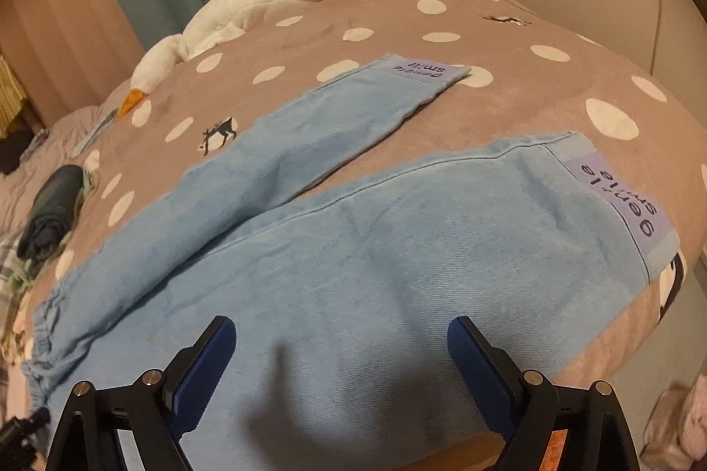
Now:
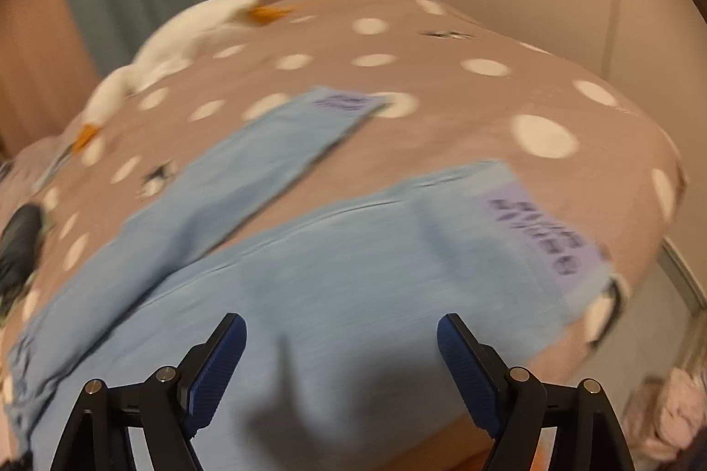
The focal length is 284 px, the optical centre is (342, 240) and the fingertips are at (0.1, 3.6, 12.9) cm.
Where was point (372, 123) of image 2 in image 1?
[454, 89]
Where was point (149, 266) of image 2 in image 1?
[223, 209]
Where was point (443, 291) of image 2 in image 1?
[548, 238]
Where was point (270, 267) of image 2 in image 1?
[373, 210]
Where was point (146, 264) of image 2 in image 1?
[218, 209]
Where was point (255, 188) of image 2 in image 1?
[348, 137]
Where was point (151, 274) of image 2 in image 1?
[225, 218]
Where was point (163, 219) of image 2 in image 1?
[239, 164]
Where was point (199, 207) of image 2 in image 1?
[284, 151]
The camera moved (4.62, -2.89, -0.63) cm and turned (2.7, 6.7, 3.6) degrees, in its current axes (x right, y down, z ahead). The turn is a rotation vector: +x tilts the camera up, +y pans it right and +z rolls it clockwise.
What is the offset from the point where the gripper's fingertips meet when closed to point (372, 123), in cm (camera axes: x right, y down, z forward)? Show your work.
Same point in image 1: (454, 89)
Lens distortion: too large to triangulate
Depth ≈ 25.8 cm
Right of the camera ≈ 2.9 cm
Down from the camera ≈ -11.4 cm
From the fingertips = (right, down, depth) - fingertips = (2.9, -11.4, 25.8) - (0.1, 3.6, 12.9) = (2.8, -15.0, 12.9) cm
If I closed now, would that point be between the fingertips? no
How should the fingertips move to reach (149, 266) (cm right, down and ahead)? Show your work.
Same point in image 1: (223, 209)
Lens distortion: too large to triangulate
Depth ≈ 19.1 cm
Right of the camera ≈ -15.6 cm
Down from the camera ≈ 2.1 cm
From the fingertips = (right, down, depth) - fingertips = (-15.6, 2.1, 19.1) - (0.1, 3.6, 12.9) = (-15.7, -1.5, 6.2) cm
If I closed now, would that point be between the fingertips? no
